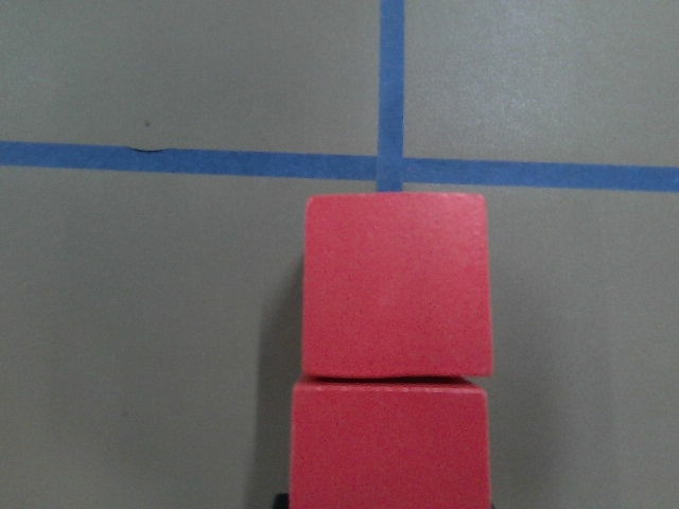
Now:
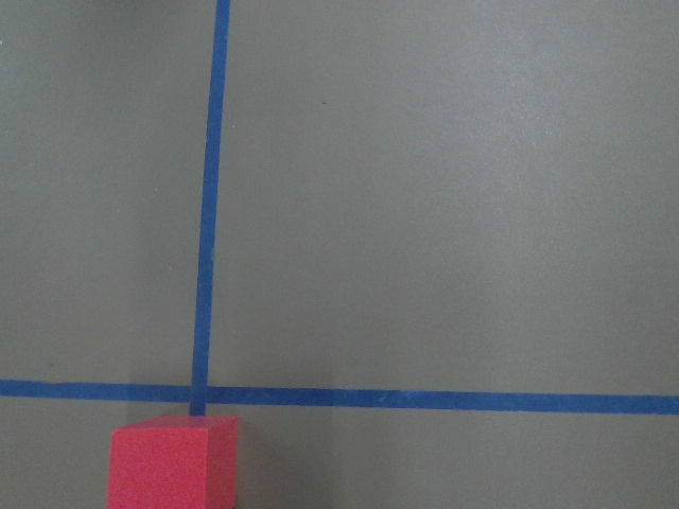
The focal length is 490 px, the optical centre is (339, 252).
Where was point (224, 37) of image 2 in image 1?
out of view
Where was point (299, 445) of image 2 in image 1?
[552, 246]
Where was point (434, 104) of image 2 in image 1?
out of view
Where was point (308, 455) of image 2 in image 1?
[566, 259]
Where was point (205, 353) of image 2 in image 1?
[396, 112]
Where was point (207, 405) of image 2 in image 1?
[402, 186]
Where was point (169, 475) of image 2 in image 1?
[425, 227]
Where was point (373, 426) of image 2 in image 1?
[666, 220]
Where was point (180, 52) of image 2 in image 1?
out of view
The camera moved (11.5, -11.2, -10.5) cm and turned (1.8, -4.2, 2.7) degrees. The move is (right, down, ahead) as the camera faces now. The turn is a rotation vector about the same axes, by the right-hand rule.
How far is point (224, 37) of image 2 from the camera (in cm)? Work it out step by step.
Match in image 1: out of view, so can't triangulate
Estimated depth ≈ 34.0 cm
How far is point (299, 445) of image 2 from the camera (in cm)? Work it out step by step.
Match in image 1: (552, 246)
Lens distortion: small
Without the rotation = (552, 246) rotated by (-1.8, 4.2, -2.7) degrees = (596, 250)
Disparity in x = 596 − 299 = 297 px
Pixels from centre = 596 − 339 = 257 px
Depth = (focal length × move right − pixels from centre × move ahead) ÷ disparity = (490 × 11.5 − 257 × (-10.5)) ÷ 297 = (5635 − (-2698.5)) ÷ 297 = 8333.5 ÷ 297 = 28.1 cm
